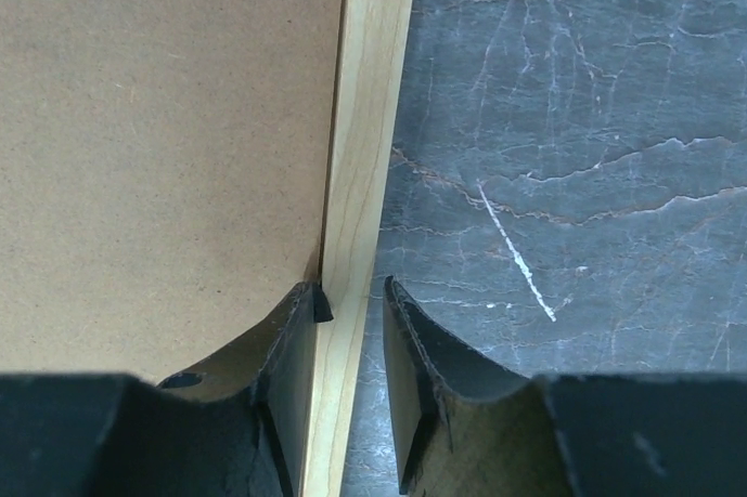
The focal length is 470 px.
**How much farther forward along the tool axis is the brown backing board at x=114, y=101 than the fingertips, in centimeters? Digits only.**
2.6

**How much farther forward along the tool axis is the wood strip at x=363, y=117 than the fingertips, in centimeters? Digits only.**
2.6

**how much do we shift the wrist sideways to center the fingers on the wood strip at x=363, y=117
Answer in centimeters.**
right: 0.4

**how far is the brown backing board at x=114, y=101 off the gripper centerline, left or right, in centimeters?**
left: 6.2

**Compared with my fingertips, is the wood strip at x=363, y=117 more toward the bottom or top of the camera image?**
top

